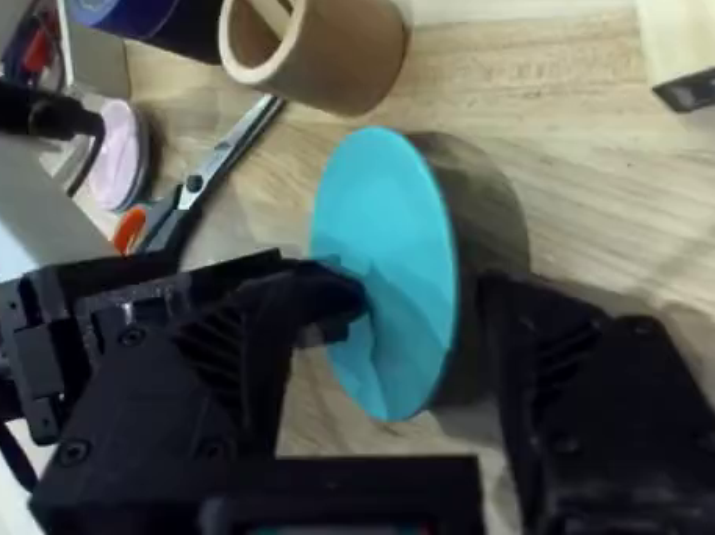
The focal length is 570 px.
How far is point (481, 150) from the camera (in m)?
0.23
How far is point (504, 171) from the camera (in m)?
0.22
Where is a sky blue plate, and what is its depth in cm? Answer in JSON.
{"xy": [382, 230], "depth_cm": 22.0}
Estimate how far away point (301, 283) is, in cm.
22.7
